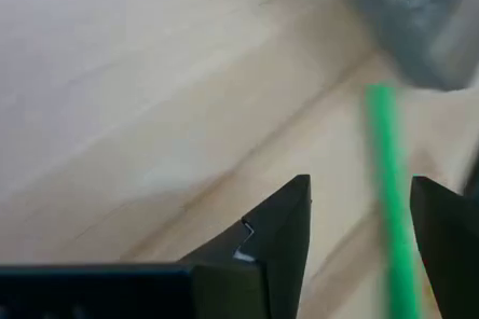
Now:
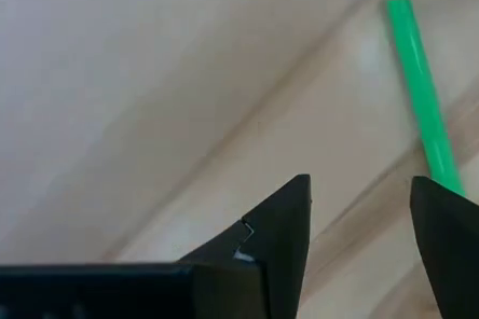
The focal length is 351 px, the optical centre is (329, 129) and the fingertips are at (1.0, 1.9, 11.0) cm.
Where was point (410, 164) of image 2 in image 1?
[372, 223]
